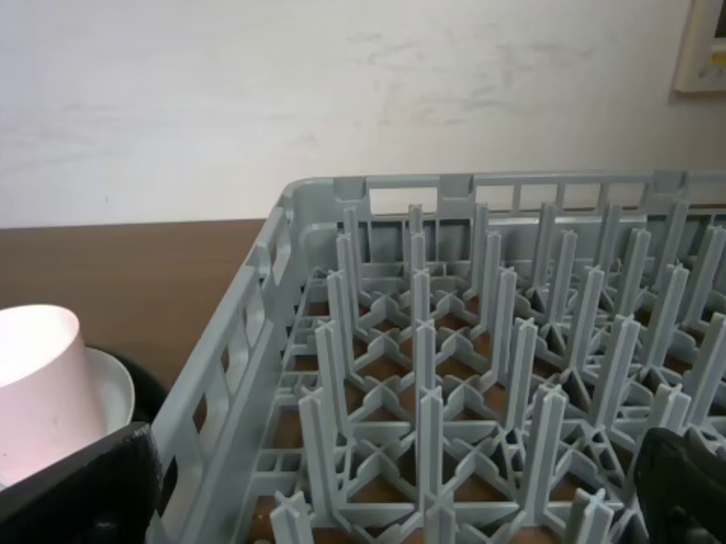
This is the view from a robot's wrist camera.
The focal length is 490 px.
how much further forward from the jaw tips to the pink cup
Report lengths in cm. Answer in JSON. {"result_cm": 11.5}
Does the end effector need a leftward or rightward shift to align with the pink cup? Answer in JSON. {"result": "left"}
